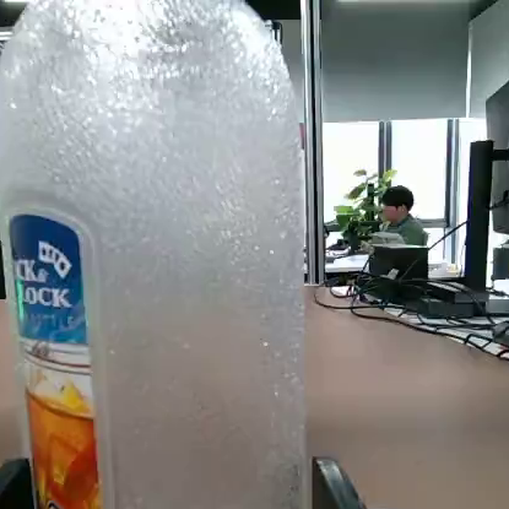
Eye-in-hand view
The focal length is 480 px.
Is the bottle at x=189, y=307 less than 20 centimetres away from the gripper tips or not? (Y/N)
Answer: Y.
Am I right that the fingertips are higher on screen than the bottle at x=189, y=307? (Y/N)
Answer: N.
